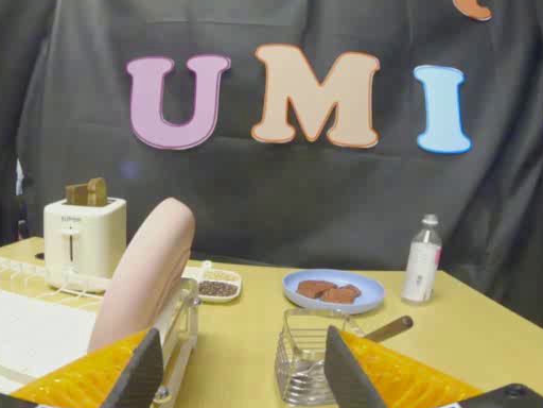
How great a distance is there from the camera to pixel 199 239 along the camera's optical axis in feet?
3.372

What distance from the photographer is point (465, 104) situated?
3.144ft

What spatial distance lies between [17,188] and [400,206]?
3.942ft

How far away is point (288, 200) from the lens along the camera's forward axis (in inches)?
39.73

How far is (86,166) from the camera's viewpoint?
0.947 meters

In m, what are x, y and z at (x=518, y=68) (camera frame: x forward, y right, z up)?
(0.897, 0.871, 0.536)

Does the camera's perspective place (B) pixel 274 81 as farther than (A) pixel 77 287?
Yes

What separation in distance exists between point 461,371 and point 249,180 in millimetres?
794

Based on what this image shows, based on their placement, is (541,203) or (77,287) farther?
(541,203)

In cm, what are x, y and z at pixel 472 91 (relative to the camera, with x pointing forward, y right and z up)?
(95.2, 66.7, 41.8)

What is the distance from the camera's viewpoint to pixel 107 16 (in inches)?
34.56

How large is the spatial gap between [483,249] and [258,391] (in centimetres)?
94.7

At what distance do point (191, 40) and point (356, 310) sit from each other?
948 millimetres

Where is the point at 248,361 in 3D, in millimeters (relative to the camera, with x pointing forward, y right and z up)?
(419, -28, -241)

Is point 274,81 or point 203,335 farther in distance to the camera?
point 274,81

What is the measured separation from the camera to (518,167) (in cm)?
92.7

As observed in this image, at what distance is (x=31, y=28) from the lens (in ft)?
2.590

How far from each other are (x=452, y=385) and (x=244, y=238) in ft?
3.115

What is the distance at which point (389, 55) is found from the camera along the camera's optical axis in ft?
3.130

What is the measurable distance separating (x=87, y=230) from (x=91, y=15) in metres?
0.856

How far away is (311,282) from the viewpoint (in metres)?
0.720
